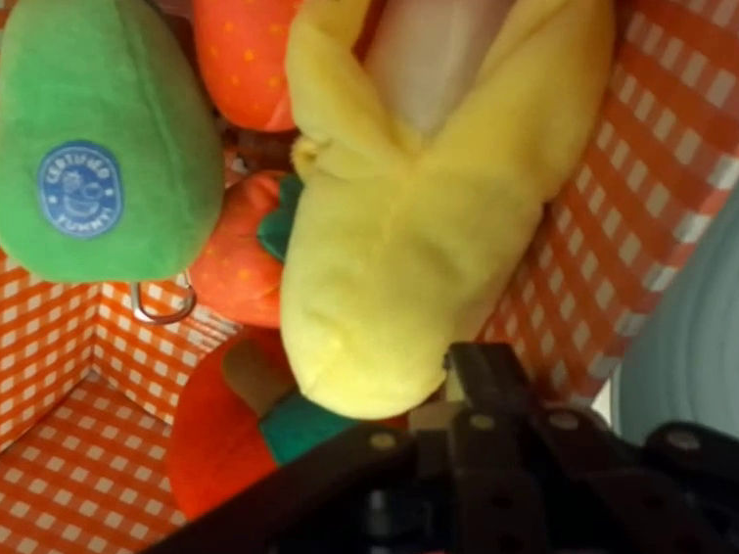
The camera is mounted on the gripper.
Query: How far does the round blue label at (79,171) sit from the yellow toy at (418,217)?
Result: Somewhere around 8.8 cm.
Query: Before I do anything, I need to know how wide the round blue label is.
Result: Roughly 2.2 cm.
